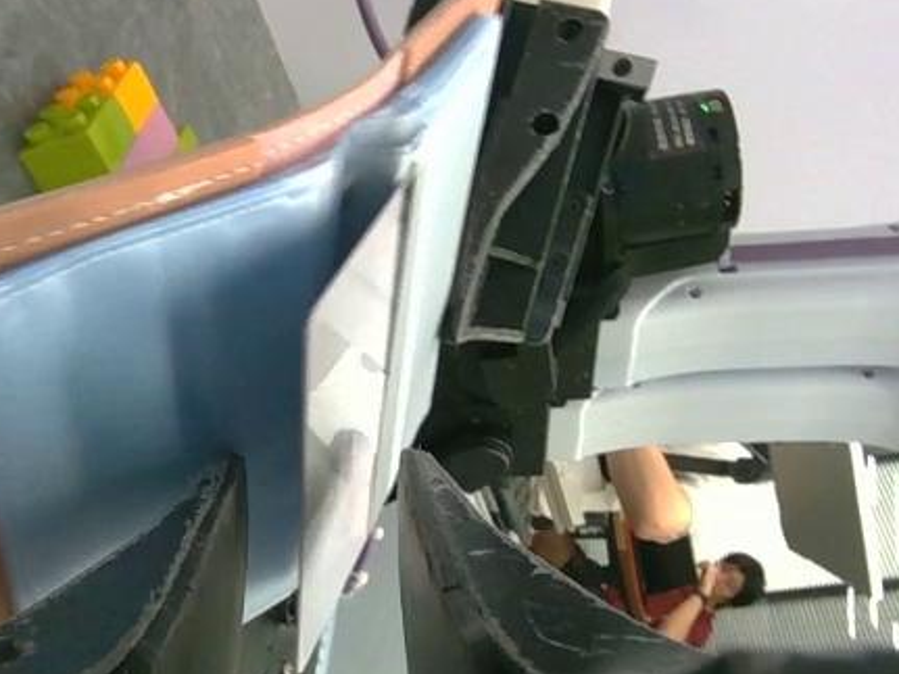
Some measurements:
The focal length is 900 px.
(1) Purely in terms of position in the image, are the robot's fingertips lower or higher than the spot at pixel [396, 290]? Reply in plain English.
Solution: The robot's fingertips are lower in the image.
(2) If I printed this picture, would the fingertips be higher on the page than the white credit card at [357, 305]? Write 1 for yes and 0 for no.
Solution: 0.
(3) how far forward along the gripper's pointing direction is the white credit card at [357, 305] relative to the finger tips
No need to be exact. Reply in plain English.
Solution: Projected onto the approach axis, the distance from the fingertips to the white credit card at [357, 305] comes to 1 centimeter.
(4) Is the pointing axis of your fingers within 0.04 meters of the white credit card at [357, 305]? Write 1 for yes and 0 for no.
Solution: 1
